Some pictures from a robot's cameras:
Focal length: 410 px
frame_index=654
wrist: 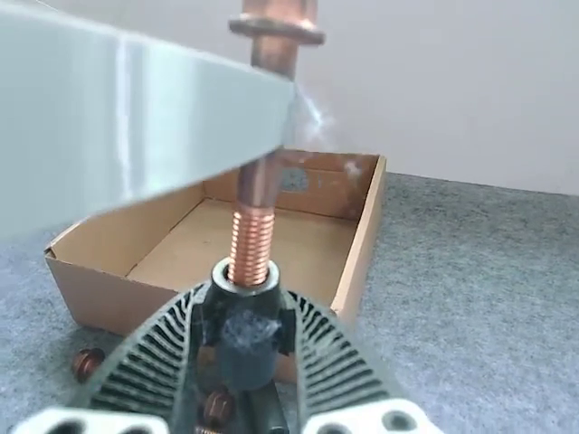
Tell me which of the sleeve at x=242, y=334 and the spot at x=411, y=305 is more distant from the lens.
spot at x=411, y=305

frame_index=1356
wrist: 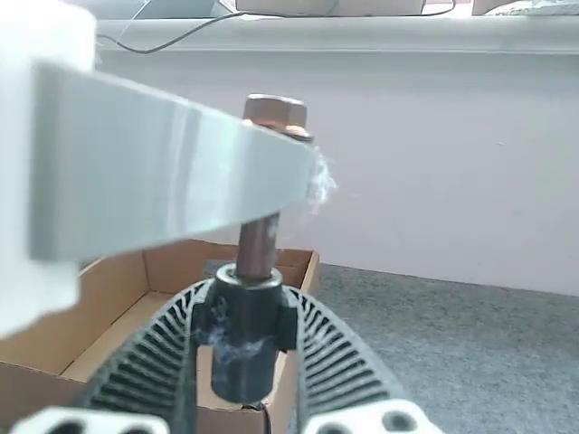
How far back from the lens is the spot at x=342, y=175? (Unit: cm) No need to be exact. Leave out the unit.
45

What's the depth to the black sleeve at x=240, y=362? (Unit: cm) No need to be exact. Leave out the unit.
11

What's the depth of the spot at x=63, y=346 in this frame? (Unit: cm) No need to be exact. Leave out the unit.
30

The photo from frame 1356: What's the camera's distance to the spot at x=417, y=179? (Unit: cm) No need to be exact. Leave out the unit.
43

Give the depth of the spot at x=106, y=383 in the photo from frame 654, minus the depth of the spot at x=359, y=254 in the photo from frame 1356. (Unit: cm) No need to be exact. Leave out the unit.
-40

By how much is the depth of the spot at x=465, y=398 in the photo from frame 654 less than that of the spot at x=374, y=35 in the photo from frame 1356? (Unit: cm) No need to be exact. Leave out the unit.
15

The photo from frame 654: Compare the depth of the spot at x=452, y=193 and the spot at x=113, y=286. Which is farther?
spot at x=452, y=193

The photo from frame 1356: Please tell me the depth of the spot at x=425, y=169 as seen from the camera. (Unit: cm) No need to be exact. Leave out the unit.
42

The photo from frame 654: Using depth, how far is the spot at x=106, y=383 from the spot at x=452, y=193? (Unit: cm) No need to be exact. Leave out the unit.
39

